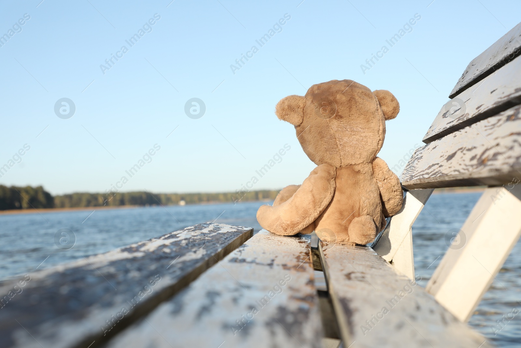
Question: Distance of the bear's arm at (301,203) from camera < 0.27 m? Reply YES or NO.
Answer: NO.

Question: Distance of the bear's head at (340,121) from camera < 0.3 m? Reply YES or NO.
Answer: NO.

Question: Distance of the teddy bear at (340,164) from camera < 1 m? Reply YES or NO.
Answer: YES.

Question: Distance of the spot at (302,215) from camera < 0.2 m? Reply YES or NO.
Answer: NO.

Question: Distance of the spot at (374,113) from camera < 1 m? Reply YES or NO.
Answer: YES.

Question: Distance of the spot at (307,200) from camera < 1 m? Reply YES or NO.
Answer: YES.

